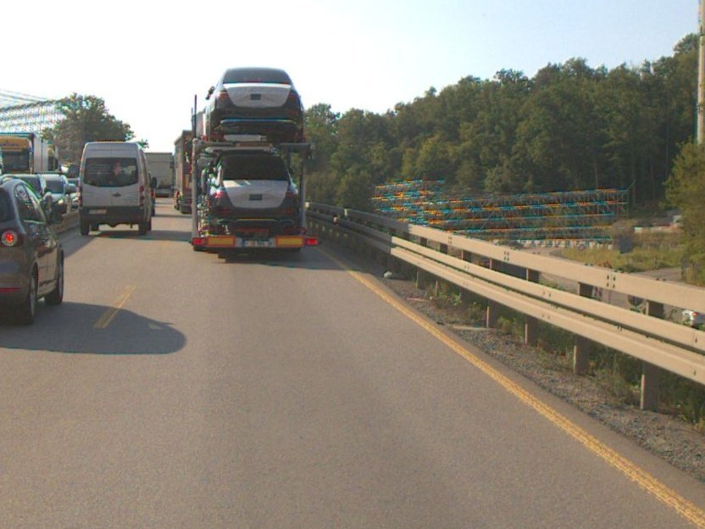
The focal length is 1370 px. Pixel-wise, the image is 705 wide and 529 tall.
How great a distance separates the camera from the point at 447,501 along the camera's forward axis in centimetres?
684

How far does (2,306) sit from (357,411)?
5488mm

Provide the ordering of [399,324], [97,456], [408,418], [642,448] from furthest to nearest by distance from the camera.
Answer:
1. [399,324]
2. [408,418]
3. [642,448]
4. [97,456]

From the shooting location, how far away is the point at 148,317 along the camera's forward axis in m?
16.0

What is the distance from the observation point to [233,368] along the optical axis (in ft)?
38.4

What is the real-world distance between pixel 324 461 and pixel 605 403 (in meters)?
3.40

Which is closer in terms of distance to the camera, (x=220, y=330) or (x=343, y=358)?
(x=343, y=358)

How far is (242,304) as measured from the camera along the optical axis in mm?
17968

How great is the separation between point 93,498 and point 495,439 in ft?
9.23

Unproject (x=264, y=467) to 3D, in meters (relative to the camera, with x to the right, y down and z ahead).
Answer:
(-0.49, 1.07, 7.62)

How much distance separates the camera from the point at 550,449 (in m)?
8.39

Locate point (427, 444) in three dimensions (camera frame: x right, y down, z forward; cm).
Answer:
(45, 104, 841)

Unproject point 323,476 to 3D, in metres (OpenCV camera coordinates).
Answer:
(-0.16, 1.08, 7.39)

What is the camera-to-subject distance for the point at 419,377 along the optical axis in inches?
448

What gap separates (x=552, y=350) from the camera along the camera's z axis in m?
14.2

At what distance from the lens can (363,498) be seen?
6.98 meters

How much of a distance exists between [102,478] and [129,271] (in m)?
16.8

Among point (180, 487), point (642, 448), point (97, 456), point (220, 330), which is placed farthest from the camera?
point (220, 330)

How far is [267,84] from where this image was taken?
26792 mm

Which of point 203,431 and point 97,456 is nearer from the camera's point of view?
point 97,456

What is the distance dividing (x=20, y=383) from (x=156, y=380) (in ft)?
3.51

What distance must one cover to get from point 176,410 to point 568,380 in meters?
3.87
